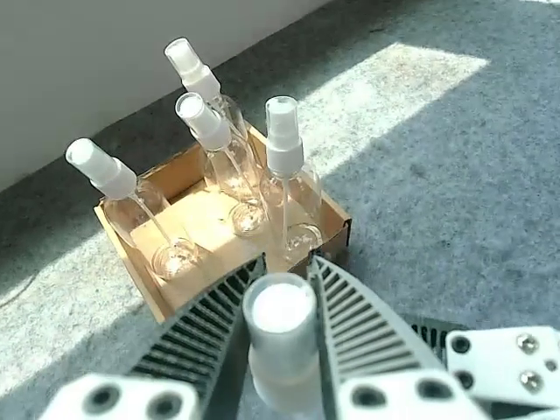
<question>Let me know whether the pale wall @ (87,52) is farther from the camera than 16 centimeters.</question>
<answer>Yep</answer>
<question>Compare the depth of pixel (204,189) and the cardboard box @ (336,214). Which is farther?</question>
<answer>Pixel (204,189)</answer>
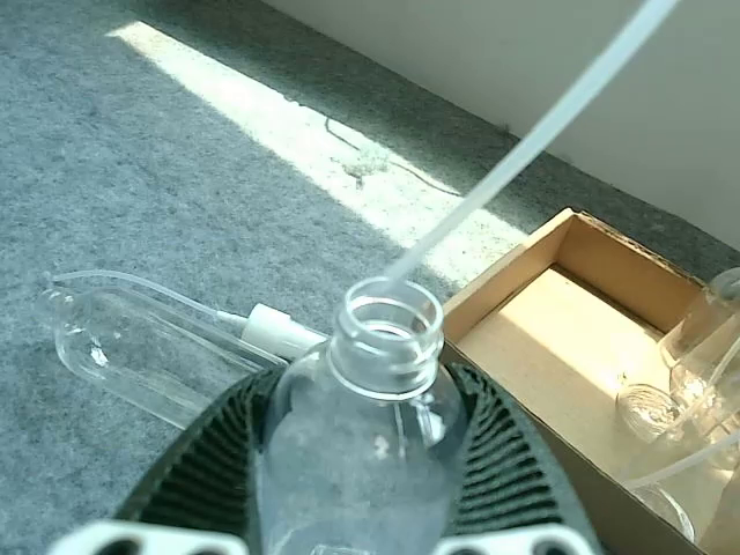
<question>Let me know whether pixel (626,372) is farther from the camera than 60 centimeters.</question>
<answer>Nope</answer>
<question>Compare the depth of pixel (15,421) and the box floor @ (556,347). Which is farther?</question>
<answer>The box floor @ (556,347)</answer>
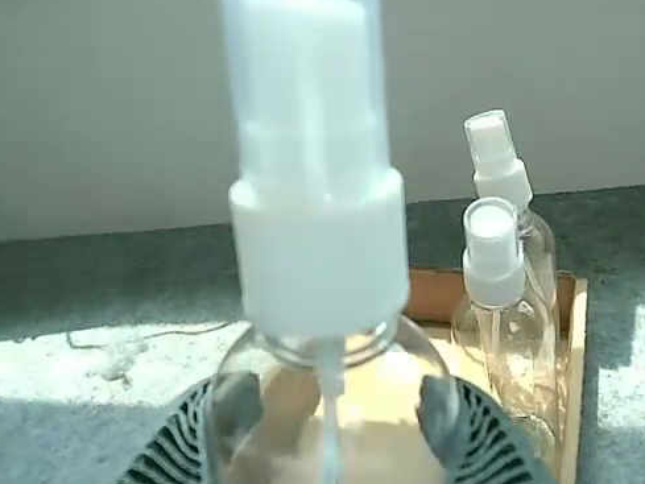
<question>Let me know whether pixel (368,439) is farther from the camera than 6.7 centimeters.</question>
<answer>Yep</answer>
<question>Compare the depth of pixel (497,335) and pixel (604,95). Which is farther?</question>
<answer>Pixel (604,95)</answer>
